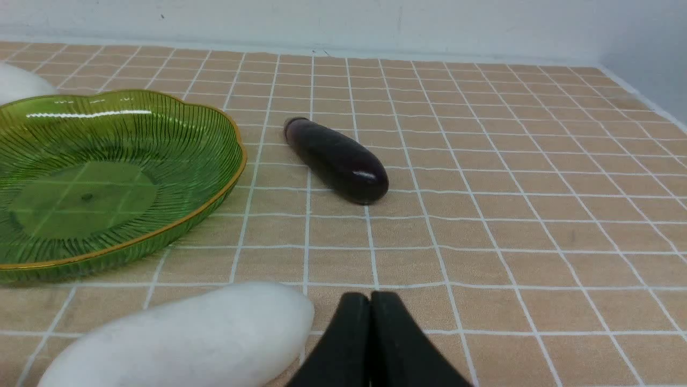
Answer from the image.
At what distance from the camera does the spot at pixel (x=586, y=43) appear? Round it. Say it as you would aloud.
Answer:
Seventy-four centimetres
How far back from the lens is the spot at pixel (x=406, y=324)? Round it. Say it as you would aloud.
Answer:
Ten centimetres
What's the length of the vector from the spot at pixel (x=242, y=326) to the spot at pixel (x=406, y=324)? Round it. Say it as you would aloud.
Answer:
Fifteen centimetres
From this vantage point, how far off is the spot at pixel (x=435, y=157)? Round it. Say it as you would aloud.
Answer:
Forty-eight centimetres
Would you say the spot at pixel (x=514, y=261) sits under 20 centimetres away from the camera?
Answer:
No
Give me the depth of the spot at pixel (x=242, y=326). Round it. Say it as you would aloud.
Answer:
Twenty-three centimetres
